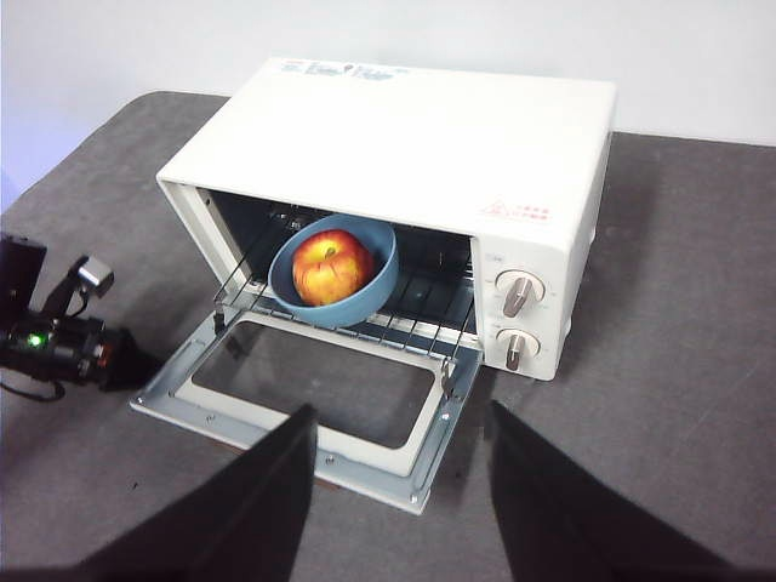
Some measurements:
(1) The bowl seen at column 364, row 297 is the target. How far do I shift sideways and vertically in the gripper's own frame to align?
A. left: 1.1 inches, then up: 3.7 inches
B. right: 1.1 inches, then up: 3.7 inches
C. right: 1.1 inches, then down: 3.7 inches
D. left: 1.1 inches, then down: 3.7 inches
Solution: D. left: 1.1 inches, then down: 3.7 inches
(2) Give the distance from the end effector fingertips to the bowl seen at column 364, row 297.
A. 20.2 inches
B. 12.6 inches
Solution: B. 12.6 inches
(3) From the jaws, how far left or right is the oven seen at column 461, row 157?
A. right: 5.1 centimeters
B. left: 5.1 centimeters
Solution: A. right: 5.1 centimeters
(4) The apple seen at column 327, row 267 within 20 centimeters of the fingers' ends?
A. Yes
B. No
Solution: B. No
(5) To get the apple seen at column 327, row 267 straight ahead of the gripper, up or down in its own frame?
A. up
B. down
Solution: B. down
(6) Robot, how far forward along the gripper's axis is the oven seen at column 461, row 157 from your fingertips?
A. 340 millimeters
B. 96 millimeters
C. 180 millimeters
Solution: A. 340 millimeters
